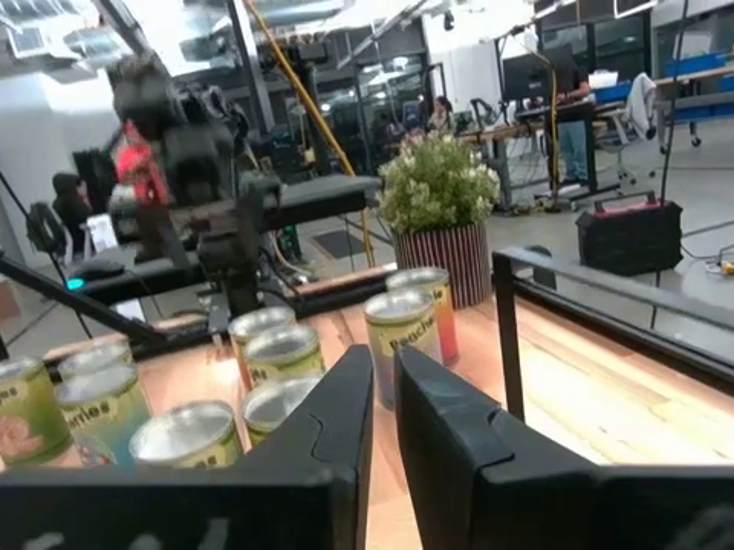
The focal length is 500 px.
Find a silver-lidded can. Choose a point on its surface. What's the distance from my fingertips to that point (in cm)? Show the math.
Where the fingertips would meet: pixel (389, 363), depth ~ 10.9 cm
Silver-lidded can: pixel (285, 353), depth ~ 40.4 cm
Forward = object depth - fingertip depth = 40.4 - 10.9 = 29.5 cm
Right of the fingertips ~ -5.6 cm
Down from the fingertips ~ 4.2 cm
Total distance = sqrt(forward**2 + right**2 + down**2) = sqrt(29.5**2 + (-5.6)**2 + 4.2**2) = 30.3 cm
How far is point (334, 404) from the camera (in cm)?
7.6
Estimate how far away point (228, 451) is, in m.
0.309
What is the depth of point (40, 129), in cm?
451.2
